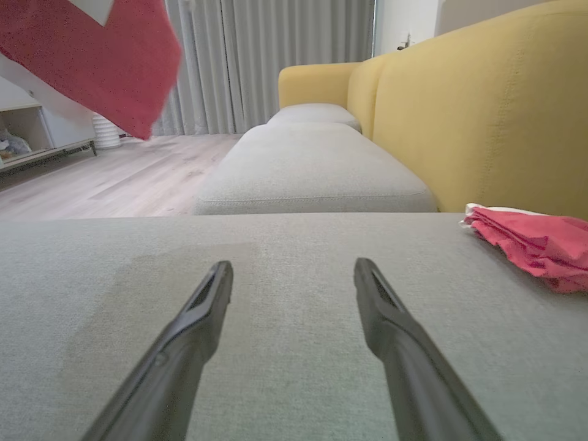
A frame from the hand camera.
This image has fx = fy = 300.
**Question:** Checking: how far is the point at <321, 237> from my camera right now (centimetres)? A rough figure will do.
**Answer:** 37

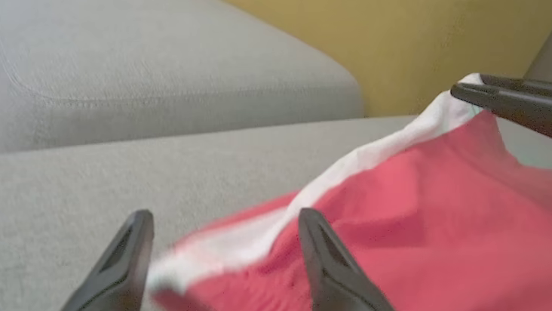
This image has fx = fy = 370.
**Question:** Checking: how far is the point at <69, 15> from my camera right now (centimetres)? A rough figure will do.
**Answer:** 51

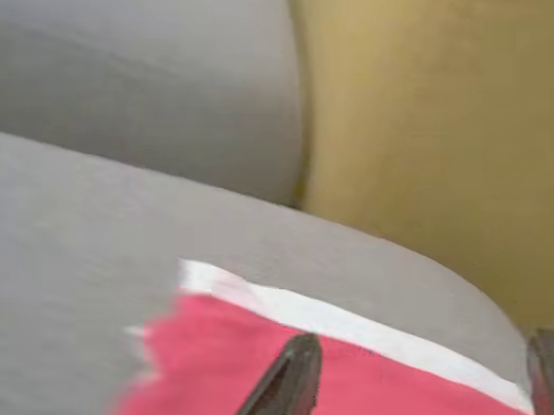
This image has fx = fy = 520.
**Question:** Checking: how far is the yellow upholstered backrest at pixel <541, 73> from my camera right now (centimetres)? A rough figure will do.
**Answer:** 32

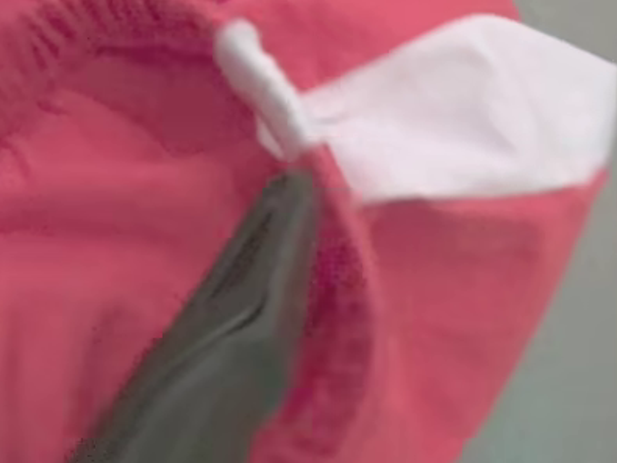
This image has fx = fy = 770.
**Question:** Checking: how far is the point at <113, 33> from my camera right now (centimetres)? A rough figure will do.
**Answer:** 15

